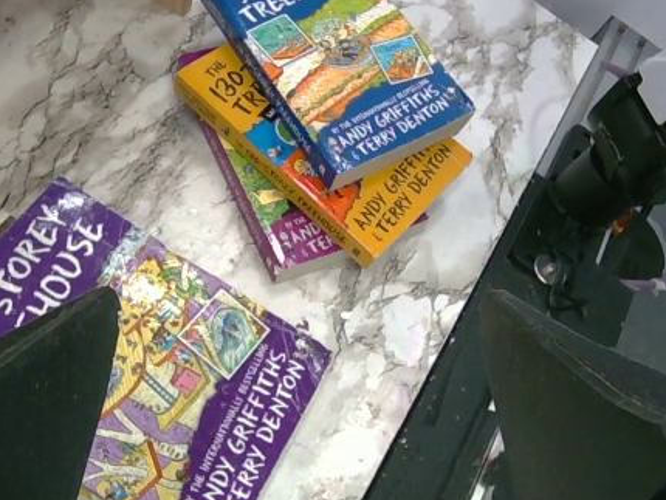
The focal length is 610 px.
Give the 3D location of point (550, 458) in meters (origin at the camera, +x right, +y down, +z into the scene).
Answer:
(0.037, 0.036, 0.105)

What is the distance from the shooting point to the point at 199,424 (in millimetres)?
330

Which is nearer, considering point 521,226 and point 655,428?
point 655,428

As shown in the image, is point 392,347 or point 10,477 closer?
point 10,477

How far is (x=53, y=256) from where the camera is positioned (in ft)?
1.117

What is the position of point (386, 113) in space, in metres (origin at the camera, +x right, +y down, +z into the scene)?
(0.039, -0.100, 0.440)

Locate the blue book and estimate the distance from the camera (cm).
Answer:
(329,50), 45.1 cm

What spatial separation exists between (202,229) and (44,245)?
117mm

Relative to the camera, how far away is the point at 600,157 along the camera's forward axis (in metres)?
0.489

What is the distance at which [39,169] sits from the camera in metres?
0.415

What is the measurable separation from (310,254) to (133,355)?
142mm

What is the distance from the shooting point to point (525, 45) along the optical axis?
661mm

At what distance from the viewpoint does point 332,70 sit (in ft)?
1.458

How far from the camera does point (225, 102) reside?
435 mm

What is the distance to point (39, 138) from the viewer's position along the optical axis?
42.5 centimetres

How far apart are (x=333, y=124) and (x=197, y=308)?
162 mm

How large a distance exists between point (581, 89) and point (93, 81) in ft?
1.639

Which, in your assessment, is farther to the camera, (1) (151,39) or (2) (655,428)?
(1) (151,39)
